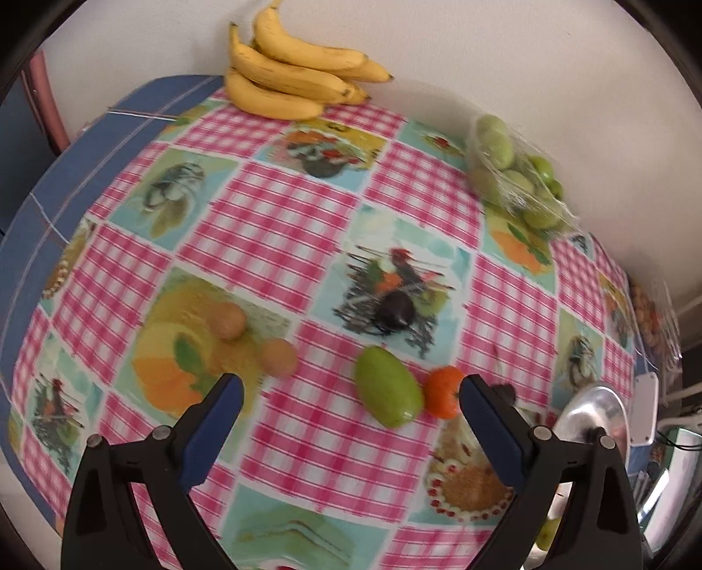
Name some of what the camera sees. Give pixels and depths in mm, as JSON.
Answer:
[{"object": "green fruit", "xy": [387, 391], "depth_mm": 153}, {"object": "bench", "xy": [281, 228], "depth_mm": 216}]

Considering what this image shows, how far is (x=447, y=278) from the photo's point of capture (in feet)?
0.743

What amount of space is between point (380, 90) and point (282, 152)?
0.626 ft

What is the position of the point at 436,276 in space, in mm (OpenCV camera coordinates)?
(75, -22, 225)

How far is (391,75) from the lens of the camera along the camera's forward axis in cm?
27.2

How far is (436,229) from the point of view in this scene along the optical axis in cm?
24.2

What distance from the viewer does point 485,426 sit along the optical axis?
8.1cm

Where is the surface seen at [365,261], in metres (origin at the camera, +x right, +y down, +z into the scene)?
(0.013, -0.033, 0.219)

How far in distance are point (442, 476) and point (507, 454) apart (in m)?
0.134

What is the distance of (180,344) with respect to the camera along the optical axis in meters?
0.169

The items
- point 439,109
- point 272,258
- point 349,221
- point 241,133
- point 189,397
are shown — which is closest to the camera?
point 189,397

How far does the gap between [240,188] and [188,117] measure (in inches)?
7.80

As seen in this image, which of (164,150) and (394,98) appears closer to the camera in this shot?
(164,150)

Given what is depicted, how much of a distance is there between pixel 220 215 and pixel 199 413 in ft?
0.627

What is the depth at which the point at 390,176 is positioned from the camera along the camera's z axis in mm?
259

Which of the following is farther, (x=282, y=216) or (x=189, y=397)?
(x=282, y=216)

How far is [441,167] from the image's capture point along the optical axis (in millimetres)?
289

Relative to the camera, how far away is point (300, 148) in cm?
25.5
